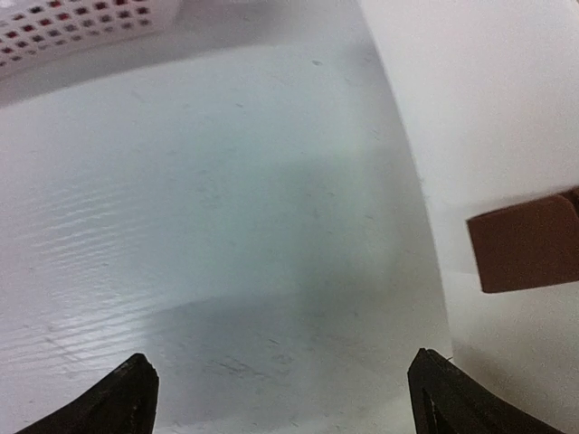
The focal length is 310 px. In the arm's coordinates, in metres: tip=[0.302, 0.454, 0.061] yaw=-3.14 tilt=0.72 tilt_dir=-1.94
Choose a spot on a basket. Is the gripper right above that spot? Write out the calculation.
Basket: pixel (42, 31)
Spot straight below the gripper: (249, 341)
Offset right in the image ≈ -0.129 m
Offset up in the image ≈ 0.155 m
Image right, in the arm's axes = (cos(yaw), sin(yaw)) = (cos(-3.14), sin(-3.14)) = (-1.000, -0.002)
Image up, in the arm's axes = (-sin(yaw), cos(yaw)) = (0.002, -1.000)
Move = offset right * image right + offset up * image up = -0.129 * (-1.000, -0.002) + 0.155 * (0.002, -1.000) = (0.129, -0.155) m
Goal = tip + move = (0.302, 0.454) + (0.129, -0.155) = (0.431, 0.299) m
Length of the move = sqrt(0.129^2 + (-0.155)^2) = 0.202 m
Lined up (within 0.02 m)? 0.202 >= 0.02, so no
